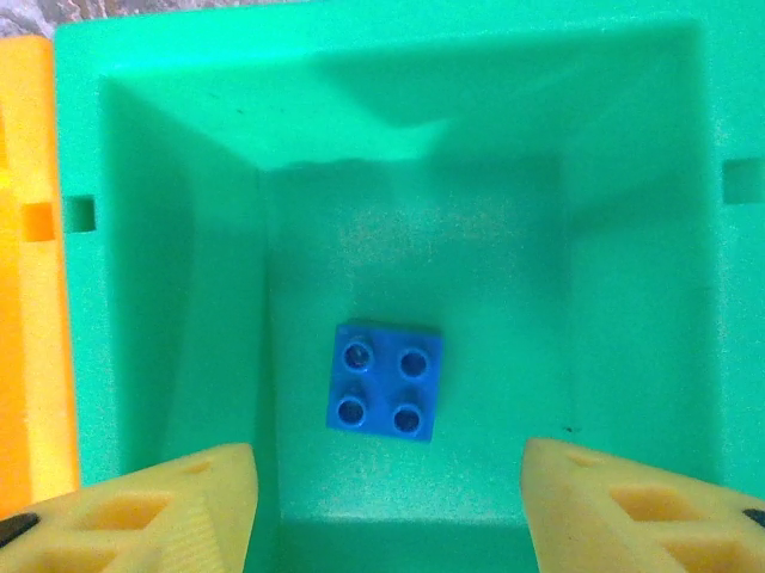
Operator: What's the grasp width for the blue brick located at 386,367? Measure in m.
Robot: 0.031 m or so.
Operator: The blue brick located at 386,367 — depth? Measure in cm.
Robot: I'd estimate 13.4 cm.
